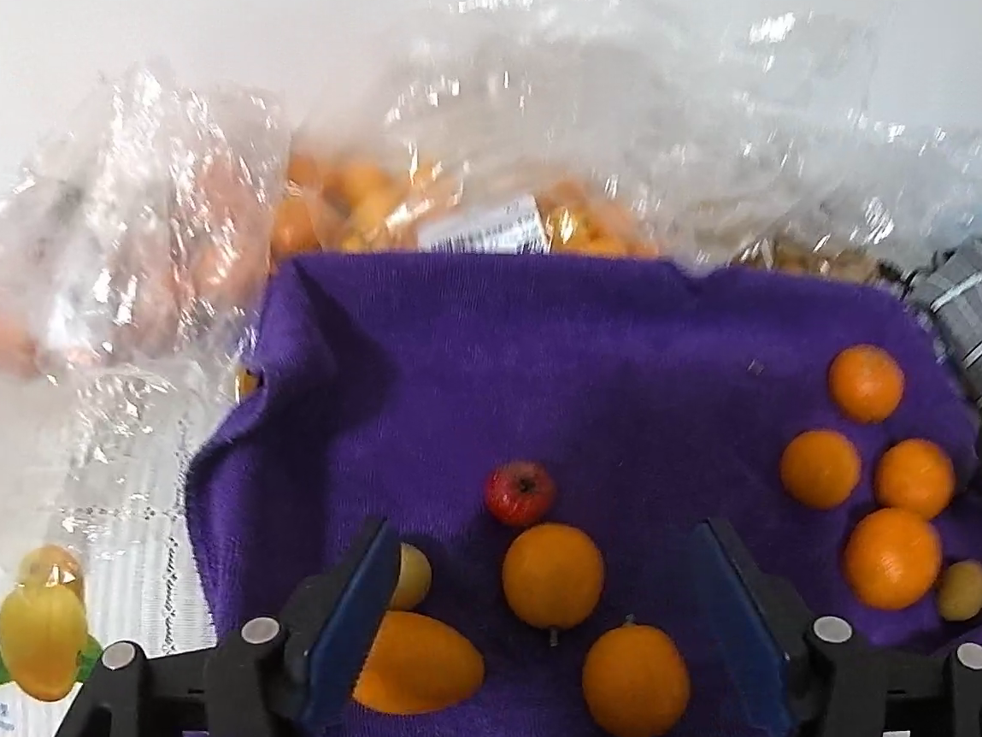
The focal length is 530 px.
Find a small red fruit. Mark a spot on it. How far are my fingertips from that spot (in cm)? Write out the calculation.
Where the fingertips would meet: at (546, 525), depth ≈ 13.1 cm
Small red fruit: at (519, 496), depth ≈ 16.9 cm
Ahead = object depth - fingertip depth = 16.9 - 13.1 = 3.8 cm
Right of the fingertips ≈ -0.9 cm
Down from the fingertips ≈ 0.0 cm
Total distance = sqrt(ahead^2 + right^2 + down^2) = sqrt(3.8^2 + (-0.9)^2 + 0.0^2) = 3.9 cm
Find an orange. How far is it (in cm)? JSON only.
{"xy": [894, 545], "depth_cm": 16.3}
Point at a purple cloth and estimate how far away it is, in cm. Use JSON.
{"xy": [661, 387], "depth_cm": 23.0}
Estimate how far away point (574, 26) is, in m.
0.214
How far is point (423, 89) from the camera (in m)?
0.216
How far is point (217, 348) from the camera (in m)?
0.171
